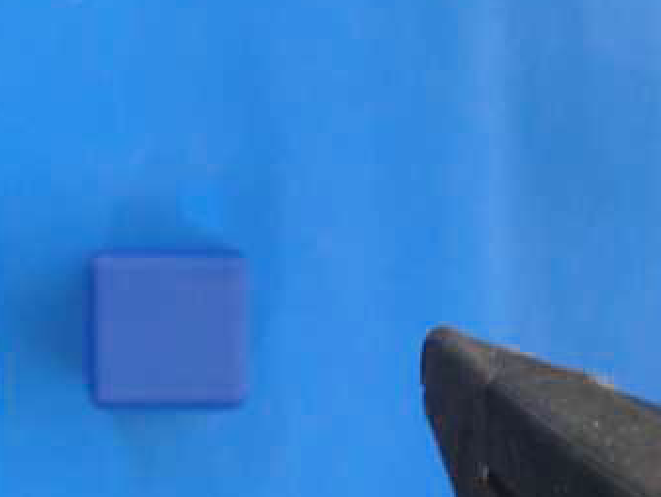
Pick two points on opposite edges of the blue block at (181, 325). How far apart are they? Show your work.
Real span: about 4.0 cm
Edge pixels: (87, 325), (249, 325)
Apparent span = 249 - 87 = 162 px
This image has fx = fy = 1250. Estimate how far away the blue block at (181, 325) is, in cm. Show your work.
Distance = focal length * real span / apparent span = 1250 * 4.0 / 162 = 30.9 cm
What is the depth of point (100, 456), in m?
0.354
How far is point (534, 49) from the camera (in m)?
0.347
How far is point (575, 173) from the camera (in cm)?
35.1
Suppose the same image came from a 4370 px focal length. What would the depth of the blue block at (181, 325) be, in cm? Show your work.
Distance = focal length * real span / apparent span = 4370 * 4.0 / 162 = 107.9 cm
